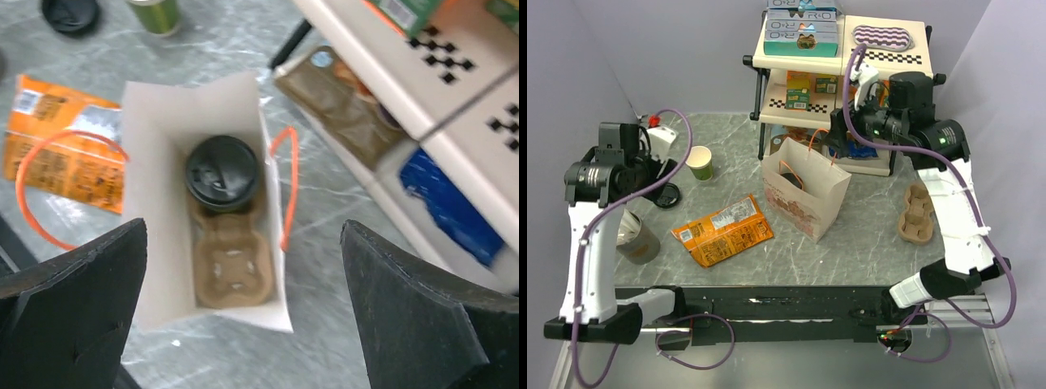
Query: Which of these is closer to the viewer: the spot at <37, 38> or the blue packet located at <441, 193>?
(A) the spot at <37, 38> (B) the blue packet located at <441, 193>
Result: (B) the blue packet located at <441, 193>
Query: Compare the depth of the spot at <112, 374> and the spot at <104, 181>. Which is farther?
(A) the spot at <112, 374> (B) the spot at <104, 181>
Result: (B) the spot at <104, 181>
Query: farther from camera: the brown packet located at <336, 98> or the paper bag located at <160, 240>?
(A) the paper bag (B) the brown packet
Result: (B) the brown packet
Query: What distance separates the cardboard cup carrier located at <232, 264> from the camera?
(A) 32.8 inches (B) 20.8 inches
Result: (B) 20.8 inches
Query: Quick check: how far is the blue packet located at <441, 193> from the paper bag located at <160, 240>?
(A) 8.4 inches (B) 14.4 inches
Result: (B) 14.4 inches
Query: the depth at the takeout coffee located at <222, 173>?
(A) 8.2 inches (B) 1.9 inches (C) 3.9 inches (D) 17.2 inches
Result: (D) 17.2 inches
